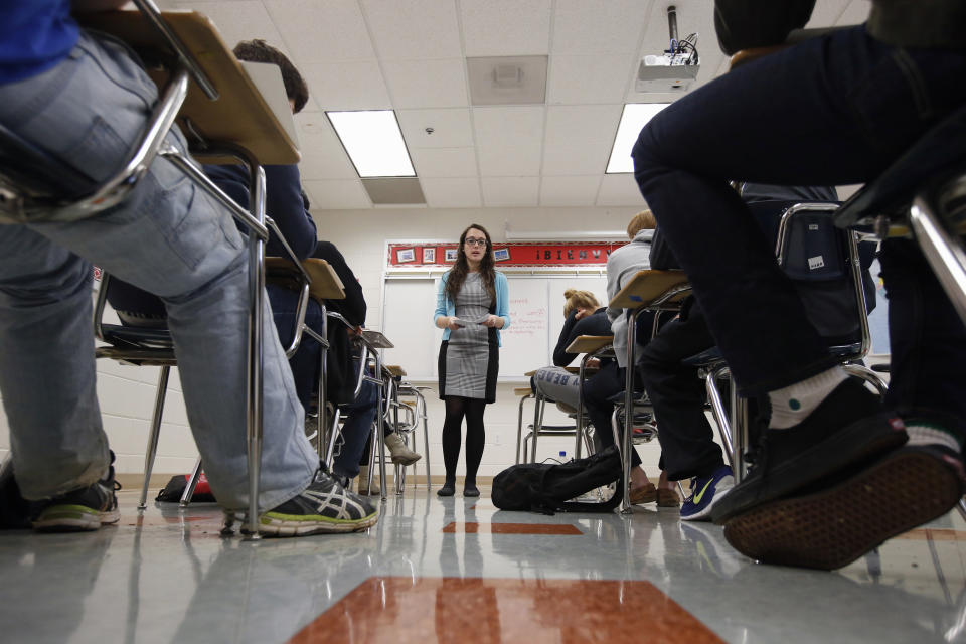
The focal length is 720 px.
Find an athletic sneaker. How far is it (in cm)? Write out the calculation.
Pixel: (816, 449)
Edges: (711, 517), (884, 411)
Apparent size = √((884 - 711)² + (517 - 411)²) = 203 px
True size ≈ 27.1 cm
Distance = focal length × true size / apparent size = 720 × 27.1 / 203 = 96.1 cm
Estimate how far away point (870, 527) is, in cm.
91.4
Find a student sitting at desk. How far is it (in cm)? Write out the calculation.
Pixel: (614, 371)
Edges: (632, 218), (632, 502)
Apparent size = 502 - 218 = 284 px
True size ≈ 107.1 cm
Distance = focal length × true size / apparent size = 720 × 107.1 / 284 = 271.5 cm
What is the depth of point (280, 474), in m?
1.274
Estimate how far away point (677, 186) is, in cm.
110.7
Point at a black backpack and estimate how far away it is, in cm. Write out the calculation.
Pixel: (558, 484)
Edges: (491, 494), (621, 476)
Apparent size = √((621 - 491)² + (494 - 476)²) = 131 px
True size ≈ 40.0 cm
Distance = focal length × true size / apparent size = 720 × 40.0 / 131 = 219.8 cm
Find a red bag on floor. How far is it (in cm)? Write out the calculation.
Pixel: (179, 487)
Edges: (158, 492), (210, 489)
Apparent size = √((210 - 158)² + (492 - 489)²) = 52 px
True size ≈ 17.9 cm
Distance = focal length × true size / apparent size = 720 × 17.9 / 52 = 247.8 cm
